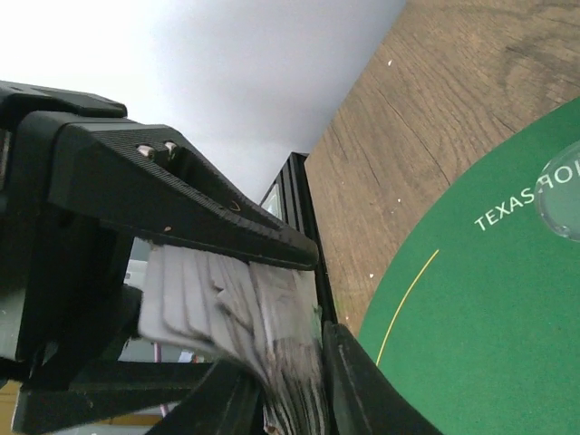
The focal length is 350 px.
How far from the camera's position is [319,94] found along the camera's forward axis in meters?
0.58

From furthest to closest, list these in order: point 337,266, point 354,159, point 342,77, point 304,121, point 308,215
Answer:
point 304,121 → point 342,77 → point 308,215 → point 354,159 → point 337,266

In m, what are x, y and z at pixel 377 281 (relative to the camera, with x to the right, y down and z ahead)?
(0.087, 0.062, 0.343)

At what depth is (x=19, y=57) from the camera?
0.51 metres

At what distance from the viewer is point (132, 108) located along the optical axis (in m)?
0.58

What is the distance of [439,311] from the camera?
266mm

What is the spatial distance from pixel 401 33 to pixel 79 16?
427 mm

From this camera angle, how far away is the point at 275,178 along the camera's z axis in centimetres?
70.9

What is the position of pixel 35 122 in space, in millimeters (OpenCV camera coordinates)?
(-60, -22, 83)

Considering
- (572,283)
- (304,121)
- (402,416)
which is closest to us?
(402,416)

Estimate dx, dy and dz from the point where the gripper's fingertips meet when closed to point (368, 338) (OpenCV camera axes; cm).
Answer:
(7.4, 7.9, 23.5)

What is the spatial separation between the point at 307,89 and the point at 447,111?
0.30m

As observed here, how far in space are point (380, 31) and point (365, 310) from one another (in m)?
0.41

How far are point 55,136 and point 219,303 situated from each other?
2.18 inches

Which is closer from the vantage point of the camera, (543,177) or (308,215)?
(543,177)

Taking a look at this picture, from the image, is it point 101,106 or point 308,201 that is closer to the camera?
point 101,106

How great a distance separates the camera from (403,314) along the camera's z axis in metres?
0.30

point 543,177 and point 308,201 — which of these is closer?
point 543,177

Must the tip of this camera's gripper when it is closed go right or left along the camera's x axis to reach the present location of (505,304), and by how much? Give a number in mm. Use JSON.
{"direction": "right", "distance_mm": 136}

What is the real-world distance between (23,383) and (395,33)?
18.99 inches

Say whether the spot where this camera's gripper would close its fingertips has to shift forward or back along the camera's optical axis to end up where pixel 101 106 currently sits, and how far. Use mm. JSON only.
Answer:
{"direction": "forward", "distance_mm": 23}

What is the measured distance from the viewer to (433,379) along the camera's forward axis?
254 mm

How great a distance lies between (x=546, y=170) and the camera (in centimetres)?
21.4

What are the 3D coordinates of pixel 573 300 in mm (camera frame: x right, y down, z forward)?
(154, 45, 190)

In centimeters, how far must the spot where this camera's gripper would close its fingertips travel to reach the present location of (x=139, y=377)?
5.0

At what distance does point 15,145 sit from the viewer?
0.271 feet

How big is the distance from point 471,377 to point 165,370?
0.674 ft
